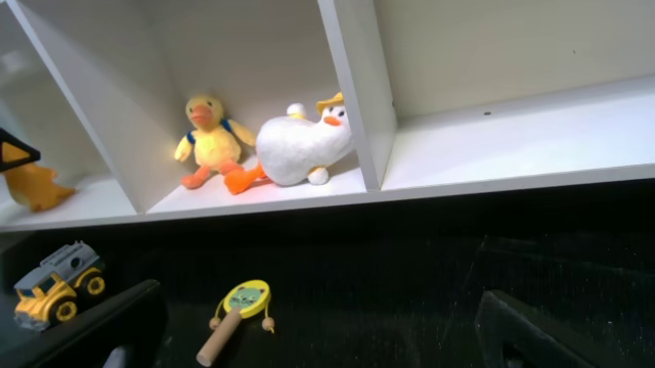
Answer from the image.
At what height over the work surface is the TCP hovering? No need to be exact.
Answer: 17 cm.
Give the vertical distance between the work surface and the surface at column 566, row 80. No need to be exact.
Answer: 10 cm.
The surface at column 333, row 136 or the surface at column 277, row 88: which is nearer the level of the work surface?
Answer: The surface at column 333, row 136.
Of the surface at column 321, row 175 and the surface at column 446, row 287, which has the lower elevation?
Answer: The surface at column 446, row 287.
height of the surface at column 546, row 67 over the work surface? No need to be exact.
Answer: 12 cm.
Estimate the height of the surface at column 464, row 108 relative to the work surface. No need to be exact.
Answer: 9 cm.
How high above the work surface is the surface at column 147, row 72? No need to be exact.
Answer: 25 cm.
